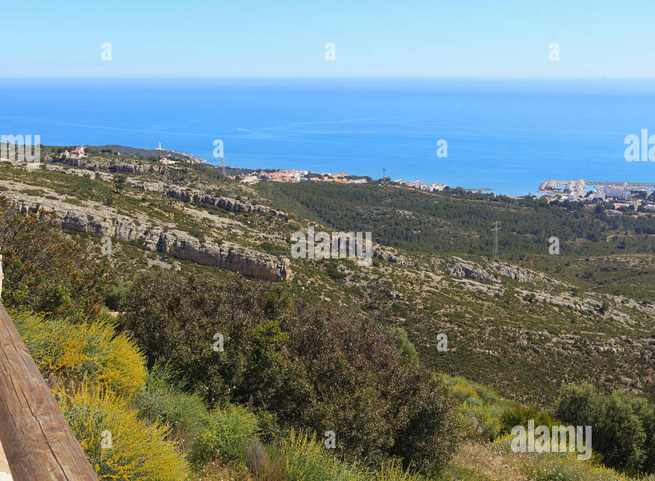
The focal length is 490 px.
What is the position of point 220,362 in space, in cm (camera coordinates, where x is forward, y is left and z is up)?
(701, 156, -179)

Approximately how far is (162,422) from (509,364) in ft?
71.0

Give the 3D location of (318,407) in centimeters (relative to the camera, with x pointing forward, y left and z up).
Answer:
(661, 12, -233)

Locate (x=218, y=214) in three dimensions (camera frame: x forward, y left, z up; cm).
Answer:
(4267, 940, 217)

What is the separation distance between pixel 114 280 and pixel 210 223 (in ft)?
83.1

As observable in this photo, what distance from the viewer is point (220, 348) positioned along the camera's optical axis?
7155 millimetres

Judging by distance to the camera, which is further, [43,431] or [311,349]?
[311,349]

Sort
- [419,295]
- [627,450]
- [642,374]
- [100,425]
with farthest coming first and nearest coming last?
1. [419,295]
2. [642,374]
3. [627,450]
4. [100,425]

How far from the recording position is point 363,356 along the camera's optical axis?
842cm

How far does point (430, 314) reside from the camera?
2869 centimetres

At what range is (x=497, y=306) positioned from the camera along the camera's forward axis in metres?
33.7

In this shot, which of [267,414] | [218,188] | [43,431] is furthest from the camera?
[218,188]

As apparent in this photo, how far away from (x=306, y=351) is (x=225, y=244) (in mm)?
25321

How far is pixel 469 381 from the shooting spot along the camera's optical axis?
2037 centimetres

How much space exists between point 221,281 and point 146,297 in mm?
1688

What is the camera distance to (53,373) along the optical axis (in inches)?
187

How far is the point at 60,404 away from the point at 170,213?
112 feet

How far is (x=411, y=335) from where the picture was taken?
2602 centimetres

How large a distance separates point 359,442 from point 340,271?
92.9 ft

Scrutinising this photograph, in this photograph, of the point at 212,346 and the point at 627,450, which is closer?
the point at 212,346

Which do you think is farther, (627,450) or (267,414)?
(627,450)

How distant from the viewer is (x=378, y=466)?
655 centimetres

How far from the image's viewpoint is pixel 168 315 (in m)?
7.63
